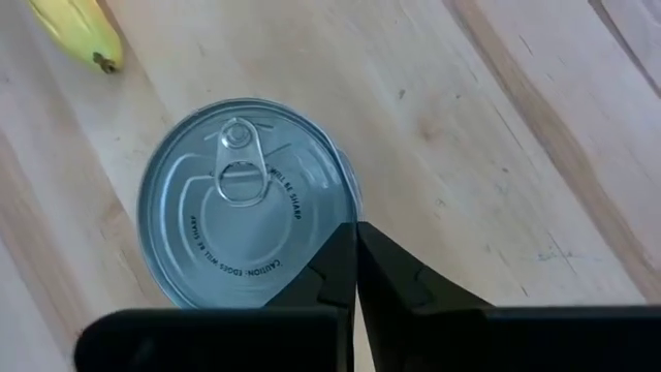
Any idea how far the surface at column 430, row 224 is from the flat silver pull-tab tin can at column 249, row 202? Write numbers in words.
seven centimetres
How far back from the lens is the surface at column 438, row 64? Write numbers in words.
fourteen centimetres
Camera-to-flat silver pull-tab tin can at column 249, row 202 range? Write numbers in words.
thirteen centimetres
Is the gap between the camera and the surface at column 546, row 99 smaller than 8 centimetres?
no
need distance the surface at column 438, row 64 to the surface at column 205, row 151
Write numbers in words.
ten centimetres
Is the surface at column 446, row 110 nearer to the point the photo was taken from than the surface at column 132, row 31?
yes
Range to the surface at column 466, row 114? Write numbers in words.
fourteen centimetres
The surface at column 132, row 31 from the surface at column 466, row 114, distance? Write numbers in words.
sixteen centimetres
